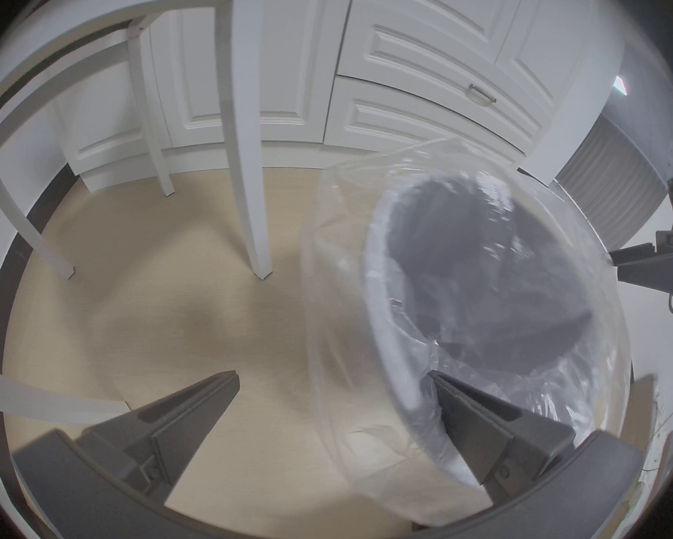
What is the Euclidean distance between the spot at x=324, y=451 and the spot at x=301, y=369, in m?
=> 0.123 meters
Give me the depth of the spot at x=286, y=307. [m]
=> 0.312 meters
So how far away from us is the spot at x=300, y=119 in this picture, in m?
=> 0.414 meters
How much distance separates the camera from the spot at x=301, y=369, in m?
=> 0.265 meters
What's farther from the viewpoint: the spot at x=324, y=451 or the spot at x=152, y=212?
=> The spot at x=152, y=212
